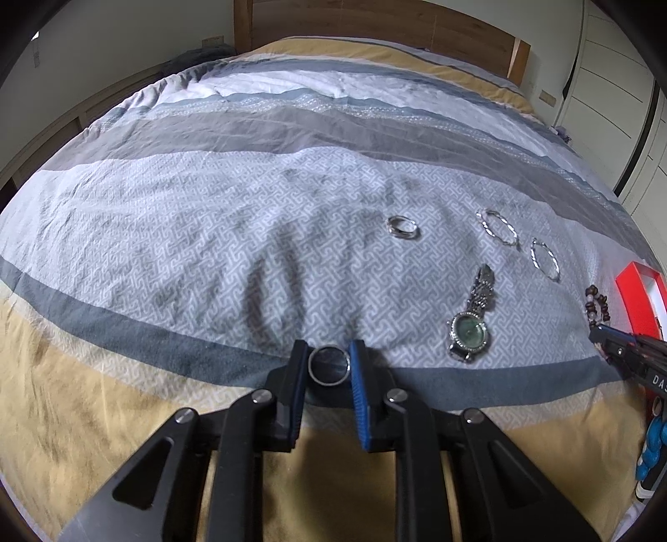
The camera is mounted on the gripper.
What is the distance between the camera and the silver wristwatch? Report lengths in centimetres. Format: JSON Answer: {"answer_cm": 12.0}
